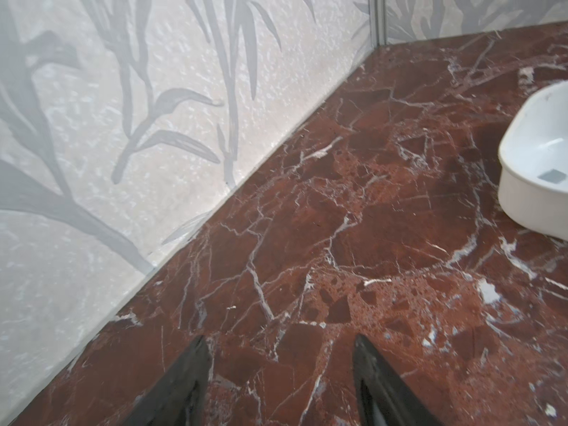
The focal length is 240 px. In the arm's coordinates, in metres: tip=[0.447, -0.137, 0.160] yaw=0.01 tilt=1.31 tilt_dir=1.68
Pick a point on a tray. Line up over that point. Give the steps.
Tray: at (548, 213)
Spot straight below the gripper: (344, 418)
Gap right in the picture ~ 0.200 m
Gap up in the picture ~ 0.110 m
Picture right, in the arm's axes = (cos(yaw), sin(yaw)) = (cos(0.01), sin(0.01)) = (1.000, 0.010)
Picture up, in the arm's axes = (-sin(yaw), cos(yaw)) = (-0.010, 1.000)
Move = gap right * picture right + gap up * picture up = 0.200 * (1.000, 0.010) + 0.110 * (-0.010, 1.000) = (0.199, 0.112) m
Goal = tip + move = (0.447, -0.137) + (0.199, 0.112) = (0.646, -0.025) m
Length of the move = sqrt(0.199**2 + 0.112**2) = 0.228 m
Lined up to begin with (within 0.02 m)? 0.228 >= 0.02, so no
